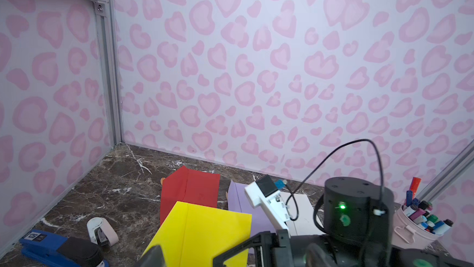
fingertip line-up move for the blue stapler at <62, 254> - 27 cm left, 18 cm down
the blue stapler at <62, 254> depth - 29 cm
